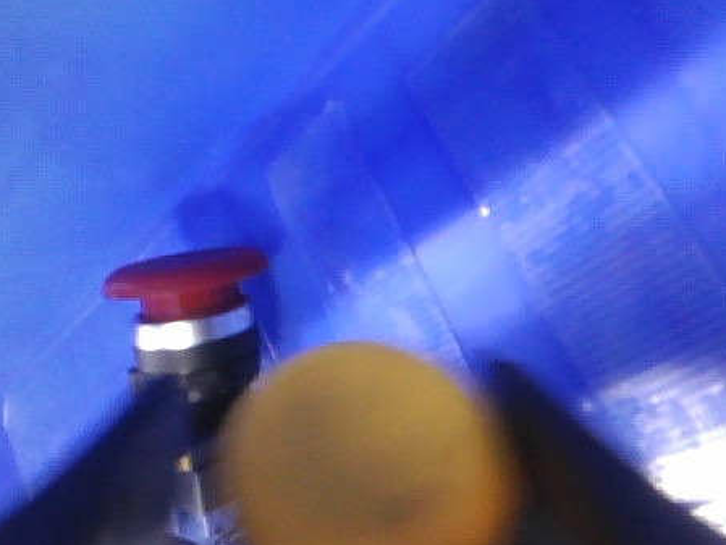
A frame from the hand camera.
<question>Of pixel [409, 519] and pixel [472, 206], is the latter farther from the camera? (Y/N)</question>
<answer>Y.</answer>
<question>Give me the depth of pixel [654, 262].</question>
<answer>Approx. 14.1 centimeters.</answer>
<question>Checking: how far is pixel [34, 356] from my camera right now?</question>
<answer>Approx. 28.3 centimeters.</answer>
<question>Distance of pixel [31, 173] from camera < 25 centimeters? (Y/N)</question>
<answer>Y.</answer>
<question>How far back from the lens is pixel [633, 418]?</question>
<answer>Approx. 14.8 centimeters.</answer>
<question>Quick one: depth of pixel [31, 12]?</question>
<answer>Approx. 11.5 centimeters.</answer>
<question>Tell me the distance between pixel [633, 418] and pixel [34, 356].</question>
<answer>Approx. 21.4 centimeters.</answer>
